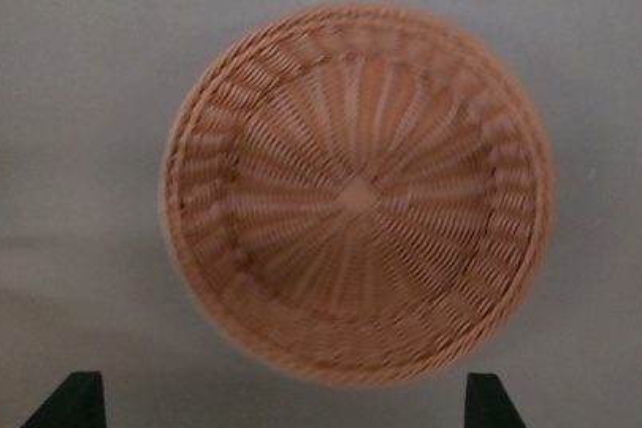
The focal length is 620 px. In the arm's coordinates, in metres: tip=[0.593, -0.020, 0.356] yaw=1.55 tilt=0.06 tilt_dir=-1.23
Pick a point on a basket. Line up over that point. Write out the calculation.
Basket: at (355, 194)
Going straight down, the gripper lands at: (342, 170)
Error right in the picture: about 0.010 m
Error up in the picture: about -0.020 m
Picture right, in the arm's axes = (cos(yaw), sin(yaw)) = (cos(1.55), sin(1.55)) = (0.021, 1.000)
Picture up, in the arm's axes = (-sin(yaw), cos(yaw)) = (-1.000, 0.021)
Move = error right * picture right + error up * picture up = 0.010 * (0.021, 1.000) + (-0.020) * (-1.000, 0.021) = (0.020, 0.010) m
Target = tip + move = (0.593, -0.020) + (0.020, 0.010) = (0.613, -0.010) m
Length of the move = sqrt(0.020^2 + 0.010^2) = 0.022 m
Lined up before the move (within 0.02 m)? 0.022 >= 0.02, so no
